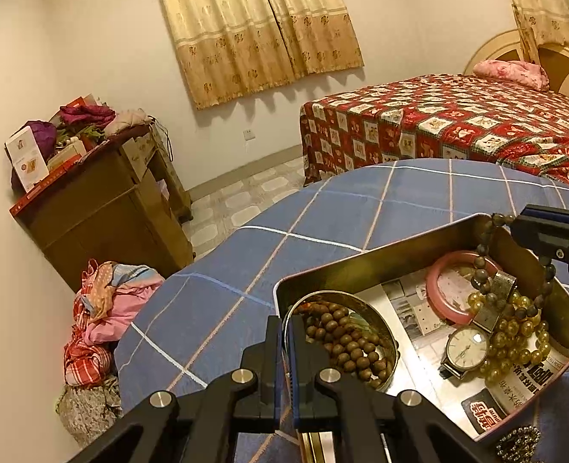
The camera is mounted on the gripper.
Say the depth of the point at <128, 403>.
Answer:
16.4 centimeters.
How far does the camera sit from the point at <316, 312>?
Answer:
16.7 centimeters.
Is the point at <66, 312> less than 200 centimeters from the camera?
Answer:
Yes.
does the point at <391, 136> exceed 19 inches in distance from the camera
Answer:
Yes.
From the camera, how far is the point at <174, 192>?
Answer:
176.3 centimeters.
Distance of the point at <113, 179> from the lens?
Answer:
83.9 centimeters.
